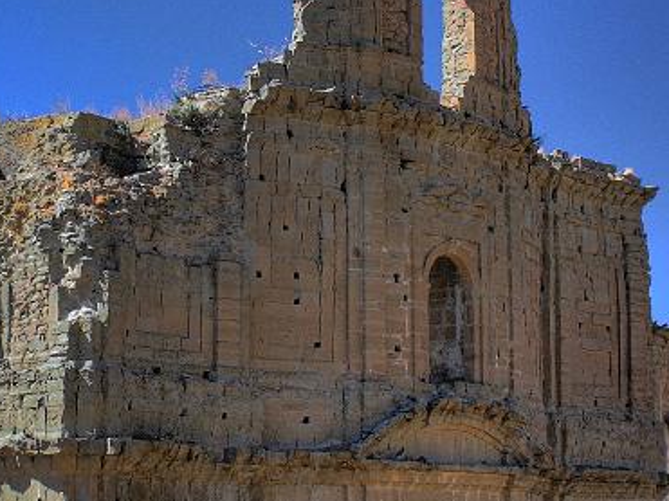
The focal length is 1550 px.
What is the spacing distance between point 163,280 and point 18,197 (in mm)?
2147

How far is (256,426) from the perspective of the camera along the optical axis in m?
16.9

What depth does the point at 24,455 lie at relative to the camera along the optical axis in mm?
15403

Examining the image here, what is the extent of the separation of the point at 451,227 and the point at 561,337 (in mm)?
2924

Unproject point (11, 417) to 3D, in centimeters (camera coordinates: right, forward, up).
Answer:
(-333, 1583, -173)

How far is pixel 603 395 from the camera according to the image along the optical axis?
22.2m

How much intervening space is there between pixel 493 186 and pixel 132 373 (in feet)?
21.3

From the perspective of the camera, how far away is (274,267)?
17.6m

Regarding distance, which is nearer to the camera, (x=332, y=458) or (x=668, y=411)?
(x=332, y=458)

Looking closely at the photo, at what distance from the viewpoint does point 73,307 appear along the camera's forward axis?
621 inches

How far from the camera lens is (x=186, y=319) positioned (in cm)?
1664

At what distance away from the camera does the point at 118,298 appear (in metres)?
16.1

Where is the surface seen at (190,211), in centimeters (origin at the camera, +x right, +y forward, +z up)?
(-157, 1692, 42)

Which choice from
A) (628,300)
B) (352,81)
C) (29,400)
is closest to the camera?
(29,400)

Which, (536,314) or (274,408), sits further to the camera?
(536,314)

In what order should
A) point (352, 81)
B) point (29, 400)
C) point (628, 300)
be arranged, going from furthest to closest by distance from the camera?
point (628, 300), point (352, 81), point (29, 400)

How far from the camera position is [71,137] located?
17398mm

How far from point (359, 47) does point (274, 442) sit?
5071mm

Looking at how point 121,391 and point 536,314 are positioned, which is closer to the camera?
point 121,391

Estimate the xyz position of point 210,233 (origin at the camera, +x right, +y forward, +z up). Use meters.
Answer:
(-1.37, 17.08, 0.19)

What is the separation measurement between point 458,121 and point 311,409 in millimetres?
4415

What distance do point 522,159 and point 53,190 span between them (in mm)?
6874

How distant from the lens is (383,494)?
1805 cm
